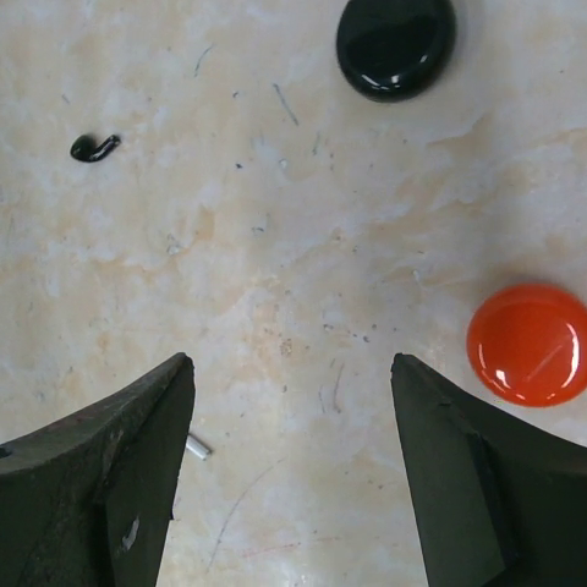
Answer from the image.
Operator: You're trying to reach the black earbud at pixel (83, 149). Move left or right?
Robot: Left, judging by the image.
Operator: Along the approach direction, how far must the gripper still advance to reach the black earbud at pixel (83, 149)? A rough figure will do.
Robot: About 7 in, forward only.
